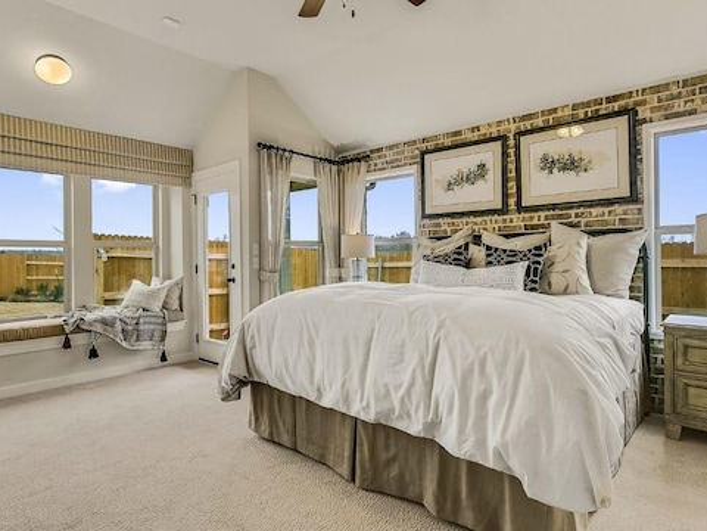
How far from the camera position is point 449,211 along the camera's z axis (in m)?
4.31

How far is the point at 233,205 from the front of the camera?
4.47 meters

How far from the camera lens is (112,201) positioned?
4601mm

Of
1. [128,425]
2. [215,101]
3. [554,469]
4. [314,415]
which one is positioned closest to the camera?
[554,469]

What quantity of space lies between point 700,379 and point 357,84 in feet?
11.6

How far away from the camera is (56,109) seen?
3.92m

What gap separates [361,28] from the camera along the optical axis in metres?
3.49

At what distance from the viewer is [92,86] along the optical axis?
12.7 feet

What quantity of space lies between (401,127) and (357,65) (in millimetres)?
811

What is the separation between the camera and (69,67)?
3.66 meters

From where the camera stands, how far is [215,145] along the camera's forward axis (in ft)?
15.3

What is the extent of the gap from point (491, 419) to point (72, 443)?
2529 mm

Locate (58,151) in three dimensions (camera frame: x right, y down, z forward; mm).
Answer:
(-2693, -1043, 4051)

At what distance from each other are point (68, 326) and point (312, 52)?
3265mm

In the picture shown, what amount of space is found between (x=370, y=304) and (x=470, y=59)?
2.48 m

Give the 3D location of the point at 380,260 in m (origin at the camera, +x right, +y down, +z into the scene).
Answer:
(0.32, -0.06, 5.00)

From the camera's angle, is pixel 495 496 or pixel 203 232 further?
pixel 203 232

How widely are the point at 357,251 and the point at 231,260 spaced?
1.30m

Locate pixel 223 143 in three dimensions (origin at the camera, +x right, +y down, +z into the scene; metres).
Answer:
(-1.35, -1.27, 4.57)

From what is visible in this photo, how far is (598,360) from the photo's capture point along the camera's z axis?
62.4 inches

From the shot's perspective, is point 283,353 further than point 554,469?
Yes

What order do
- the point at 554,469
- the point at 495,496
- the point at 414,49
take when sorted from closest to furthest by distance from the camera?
the point at 554,469 < the point at 495,496 < the point at 414,49

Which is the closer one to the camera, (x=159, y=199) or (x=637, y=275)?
(x=637, y=275)
